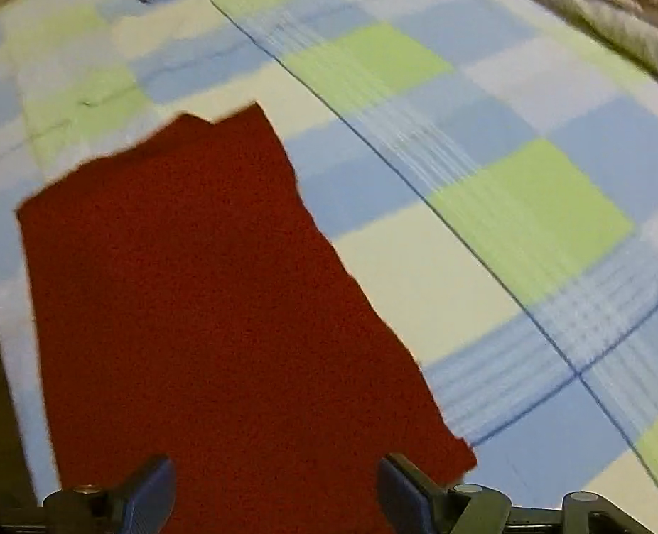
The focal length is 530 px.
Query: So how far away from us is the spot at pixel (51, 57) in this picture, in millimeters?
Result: 734 mm
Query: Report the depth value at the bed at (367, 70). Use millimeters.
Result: 625 mm
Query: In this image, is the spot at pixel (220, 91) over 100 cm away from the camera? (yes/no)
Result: no
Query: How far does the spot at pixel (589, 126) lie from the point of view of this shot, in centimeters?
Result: 56.4 cm
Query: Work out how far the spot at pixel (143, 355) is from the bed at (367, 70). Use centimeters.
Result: 42.9 cm
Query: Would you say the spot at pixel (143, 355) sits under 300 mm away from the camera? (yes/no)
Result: no
